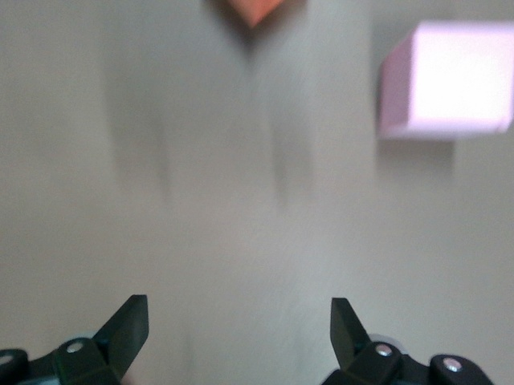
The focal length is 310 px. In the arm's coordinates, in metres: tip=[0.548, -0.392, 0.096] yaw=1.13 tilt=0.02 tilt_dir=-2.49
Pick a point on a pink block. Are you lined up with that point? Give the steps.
Pink block: at (448, 75)
Where the gripper would land: (249, 259)
Offset right in the picture ≈ 0.129 m
Offset up in the picture ≈ 0.133 m
Picture right, in the arm's axes = (cos(yaw), sin(yaw)) = (cos(1.13), sin(1.13)) = (0.427, 0.904)
Picture up, in the arm's axes = (-sin(yaw), cos(yaw)) = (-0.904, 0.427)
Move = offset right * picture right + offset up * picture up = 0.129 * (0.427, 0.904) + 0.133 * (-0.904, 0.427) = (-0.065, 0.173) m
Target = tip + move = (0.548, -0.392) + (-0.065, 0.173) = (0.483, -0.219) m
Distance to move = sqrt((-0.065)^2 + 0.173^2) = 0.185 m
Lined up (within 0.02 m)? 0.185 >= 0.02, so no
